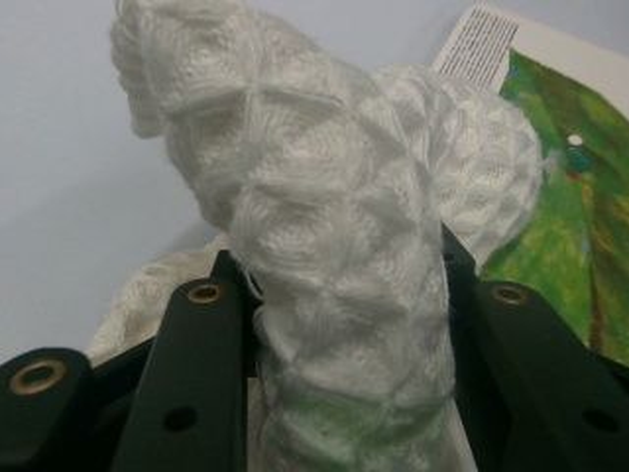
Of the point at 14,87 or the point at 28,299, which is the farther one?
the point at 14,87

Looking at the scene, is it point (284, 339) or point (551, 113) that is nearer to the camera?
point (284, 339)

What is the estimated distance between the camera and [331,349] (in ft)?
0.221

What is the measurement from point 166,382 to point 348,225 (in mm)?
34

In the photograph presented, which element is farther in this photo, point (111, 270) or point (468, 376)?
point (111, 270)

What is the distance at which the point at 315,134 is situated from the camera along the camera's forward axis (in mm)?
67

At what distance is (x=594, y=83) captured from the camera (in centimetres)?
18.6

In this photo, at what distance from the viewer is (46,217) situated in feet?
0.524

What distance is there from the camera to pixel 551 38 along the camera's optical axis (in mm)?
197

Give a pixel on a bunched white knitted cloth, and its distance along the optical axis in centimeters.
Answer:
(333, 227), 6.6 centimeters

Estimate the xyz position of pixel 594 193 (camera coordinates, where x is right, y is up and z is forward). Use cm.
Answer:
(10.4, 1.6, 16.0)

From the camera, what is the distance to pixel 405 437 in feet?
0.237

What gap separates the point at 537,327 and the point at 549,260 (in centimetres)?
9.1

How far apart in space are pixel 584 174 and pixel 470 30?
0.086 metres

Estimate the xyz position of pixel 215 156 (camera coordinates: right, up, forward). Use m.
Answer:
(-0.017, 0.013, 0.071)

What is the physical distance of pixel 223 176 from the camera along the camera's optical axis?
71 mm

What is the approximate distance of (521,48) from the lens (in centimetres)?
19.3

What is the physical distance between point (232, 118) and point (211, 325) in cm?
3.4
